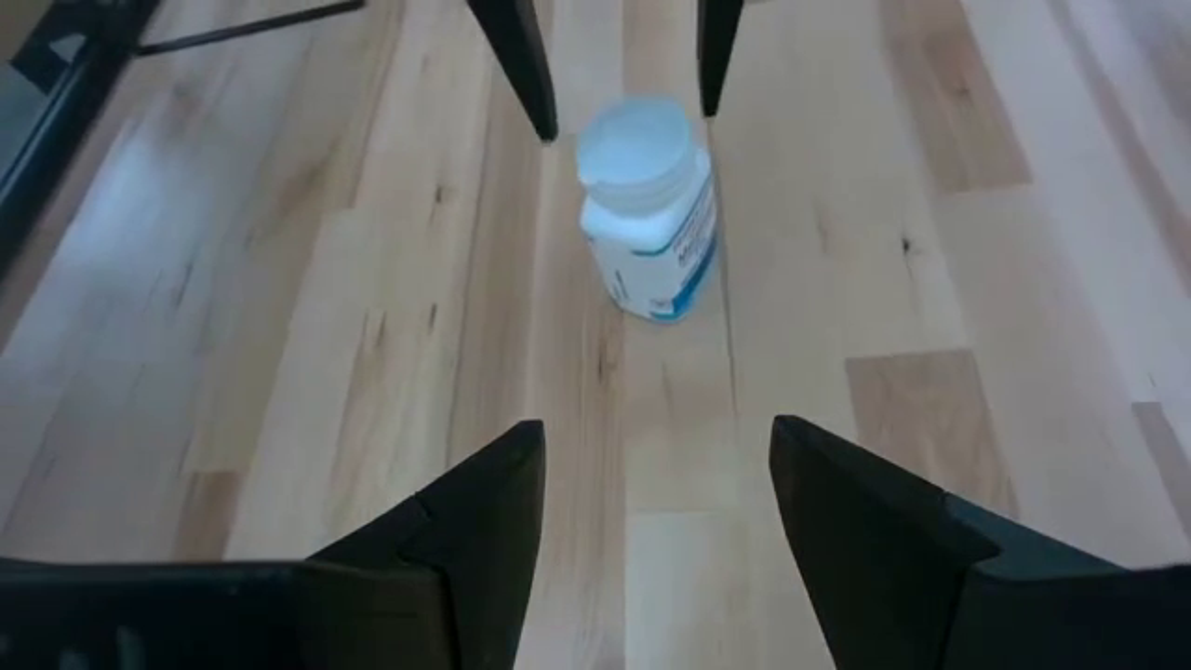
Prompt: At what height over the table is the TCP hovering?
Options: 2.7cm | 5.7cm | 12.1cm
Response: 12.1cm

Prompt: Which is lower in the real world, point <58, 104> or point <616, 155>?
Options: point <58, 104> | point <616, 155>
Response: point <58, 104>

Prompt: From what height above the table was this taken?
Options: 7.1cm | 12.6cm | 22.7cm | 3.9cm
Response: 22.7cm

